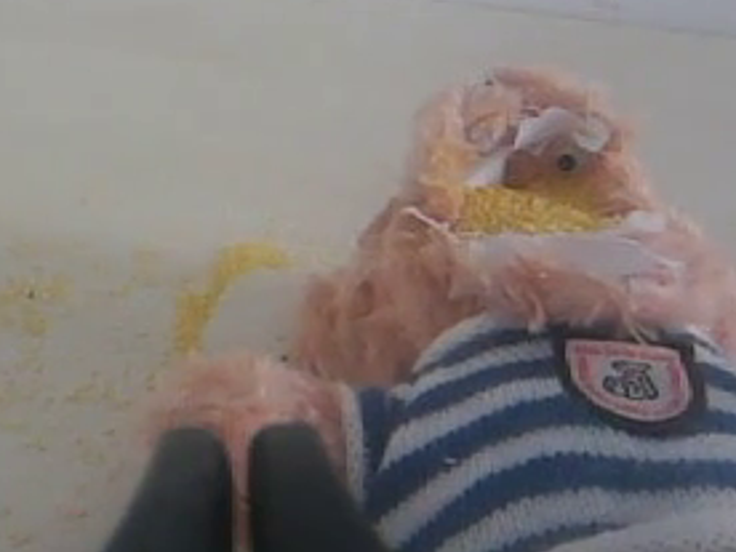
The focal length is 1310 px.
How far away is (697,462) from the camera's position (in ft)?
0.926

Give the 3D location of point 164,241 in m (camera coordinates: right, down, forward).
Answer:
(-0.073, -0.012, 0.467)

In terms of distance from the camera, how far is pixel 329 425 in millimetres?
310

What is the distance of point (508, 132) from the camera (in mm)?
394

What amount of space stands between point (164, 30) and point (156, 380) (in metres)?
0.247

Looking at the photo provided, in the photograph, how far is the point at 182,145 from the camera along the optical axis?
52.1 cm

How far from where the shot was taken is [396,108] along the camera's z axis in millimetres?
578

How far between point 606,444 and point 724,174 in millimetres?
316

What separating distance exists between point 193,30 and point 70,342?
0.238m

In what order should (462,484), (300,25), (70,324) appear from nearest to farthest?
(462,484) → (70,324) → (300,25)

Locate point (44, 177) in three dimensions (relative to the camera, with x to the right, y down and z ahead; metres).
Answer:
(-0.122, -0.037, 0.486)

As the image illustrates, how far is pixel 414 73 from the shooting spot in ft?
1.991

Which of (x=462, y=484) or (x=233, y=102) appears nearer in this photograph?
(x=462, y=484)

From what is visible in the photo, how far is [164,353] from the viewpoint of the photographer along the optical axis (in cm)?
41.7

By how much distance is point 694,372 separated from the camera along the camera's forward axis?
0.312 metres

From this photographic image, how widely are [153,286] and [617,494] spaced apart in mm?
214

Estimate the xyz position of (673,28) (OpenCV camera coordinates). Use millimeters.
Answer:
(156, -128, 687)

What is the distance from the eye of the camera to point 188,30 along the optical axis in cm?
60.6

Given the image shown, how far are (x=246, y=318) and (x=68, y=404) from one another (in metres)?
0.073

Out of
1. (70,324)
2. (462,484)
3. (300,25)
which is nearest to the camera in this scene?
(462,484)

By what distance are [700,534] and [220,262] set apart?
236mm

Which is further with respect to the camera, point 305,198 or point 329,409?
point 305,198

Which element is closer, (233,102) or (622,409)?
(622,409)
